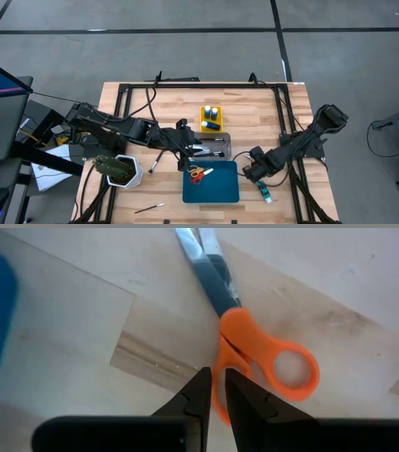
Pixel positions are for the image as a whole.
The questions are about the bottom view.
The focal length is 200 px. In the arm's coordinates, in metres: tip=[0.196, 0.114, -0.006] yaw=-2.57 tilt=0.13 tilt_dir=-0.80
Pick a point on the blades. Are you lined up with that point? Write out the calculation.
Blades: pixel (203, 252)
Spot straight below the gripper: (218, 372)
Offset right in the picture ≈ -0.009 m
Offset up in the picture ≈ 0.063 m
Picture right, in the arm's axes = (cos(yaw), sin(yaw)) = (cos(-2.57), sin(-2.57)) = (-0.841, -0.541)
Picture up, in the arm's axes = (-sin(yaw), cos(yaw)) = (0.541, -0.841)
Move = offset right * picture right + offset up * picture up = -0.009 * (-0.841, -0.541) + 0.063 * (0.541, -0.841) = (0.042, -0.048) m
Target = tip + move = (0.196, 0.114) + (0.042, -0.048) = (0.238, 0.066) m
Distance to move = sqrt(0.042^2 + (-0.048)^2) = 0.064 m
Lined up (within 0.02 m)? 0.064 >= 0.02, so no
